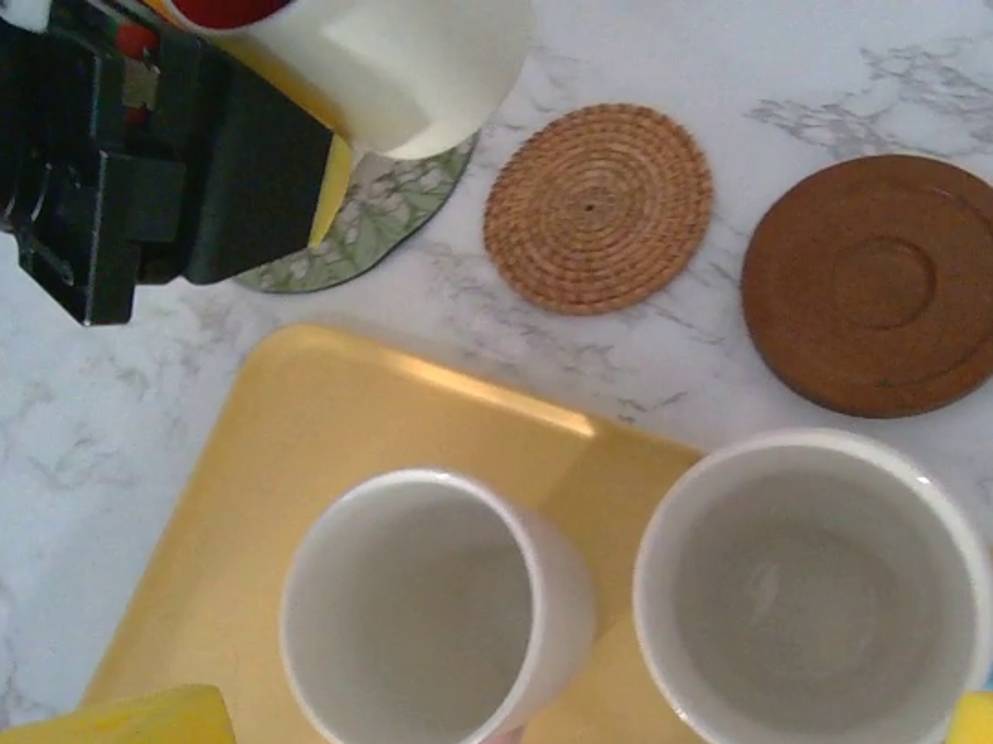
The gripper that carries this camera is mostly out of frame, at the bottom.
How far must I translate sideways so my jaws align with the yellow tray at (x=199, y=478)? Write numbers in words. left seven inches
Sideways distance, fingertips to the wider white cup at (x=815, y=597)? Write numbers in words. right three inches
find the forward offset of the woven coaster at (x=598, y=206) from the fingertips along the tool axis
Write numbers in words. eleven inches
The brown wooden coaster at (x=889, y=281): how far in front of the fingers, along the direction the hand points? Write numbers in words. nine inches
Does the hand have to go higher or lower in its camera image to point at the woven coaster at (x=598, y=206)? up
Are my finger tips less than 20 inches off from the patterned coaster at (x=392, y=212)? yes
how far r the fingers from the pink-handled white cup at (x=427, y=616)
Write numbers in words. seven inches
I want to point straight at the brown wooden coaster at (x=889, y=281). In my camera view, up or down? up
